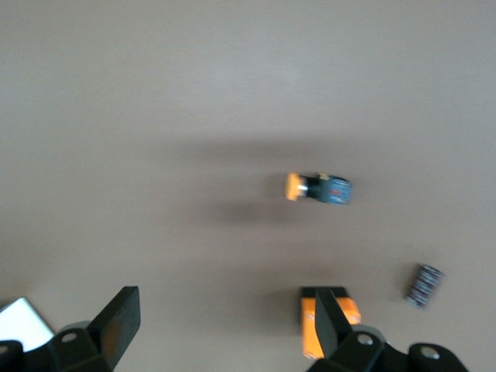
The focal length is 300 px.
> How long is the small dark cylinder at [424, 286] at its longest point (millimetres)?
67 mm
